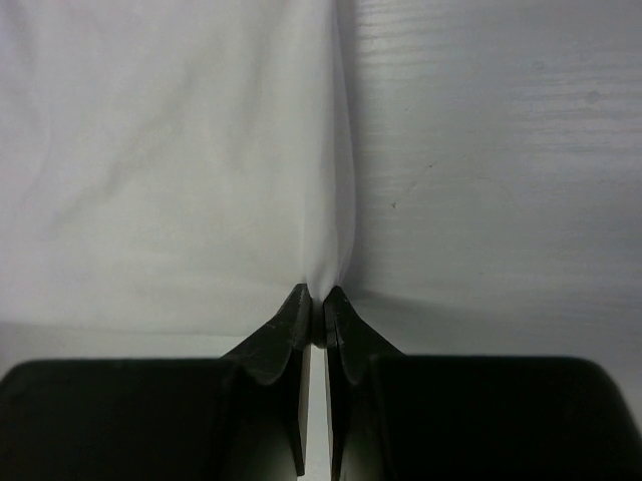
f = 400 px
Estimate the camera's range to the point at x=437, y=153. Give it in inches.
about 4.7 in
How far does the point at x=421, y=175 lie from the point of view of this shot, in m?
about 0.122 m
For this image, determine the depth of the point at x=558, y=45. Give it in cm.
about 10.3 cm
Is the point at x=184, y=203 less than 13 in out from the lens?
yep
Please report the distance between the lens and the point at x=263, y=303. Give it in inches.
about 6.0 in
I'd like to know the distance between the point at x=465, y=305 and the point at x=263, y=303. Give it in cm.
about 7.3 cm
